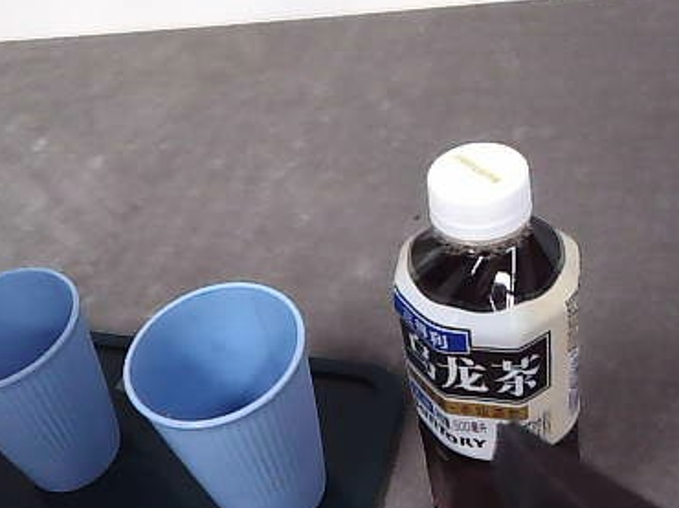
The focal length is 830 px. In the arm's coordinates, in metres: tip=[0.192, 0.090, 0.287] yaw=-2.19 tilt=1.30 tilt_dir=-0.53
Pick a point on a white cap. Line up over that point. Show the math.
White cap: at (479, 184)
Going straight down, the gripper lands: below the picture
Offset right in the picture ≈ 0.057 m
Offset up in the picture ≈ 0.132 m
Picture right, in the arm's axes = (cos(yaw), sin(yaw)) = (cos(-2.19), sin(-2.19)) = (-0.580, -0.814)
Picture up, in the arm's axes = (-sin(yaw), cos(yaw)) = (0.814, -0.580)
Move = offset right × picture right + offset up × picture up = 0.057 × (-0.580, -0.814) + 0.132 × (0.814, -0.580) = (0.074, -0.123) m
New position = tip + move = (0.192, 0.090) + (0.074, -0.123) = (0.266, -0.033) m
Distance to move = √(0.074² + (-0.123)²) = 0.144 m
Lined up before moving (within 0.02 m)? 0.144 ≥ 0.02, so no
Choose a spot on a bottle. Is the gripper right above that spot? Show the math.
Bottle: at (485, 283)
Going straight down, the gripper lands: below the picture
Offset right in the picture ≈ 0.052 m
Offset up in the picture ≈ 0.120 m
Picture right, in the arm's axes = (cos(yaw), sin(yaw)) = (cos(-2.19), sin(-2.19)) = (-0.580, -0.814)
Picture up, in the arm's axes = (-sin(yaw), cos(yaw)) = (0.814, -0.580)
Move = offset right × picture right + offset up × picture up = 0.052 × (-0.580, -0.814) + 0.120 × (0.814, -0.580) = (0.068, -0.112) m
New position = tip + move = (0.192, 0.090) + (0.068, -0.112) = (0.260, -0.022) m
Distance to move = √(0.068² + (-0.112)²) = 0.131 m
Lined up (within 0.02 m)? 0.131 ≥ 0.02, so no
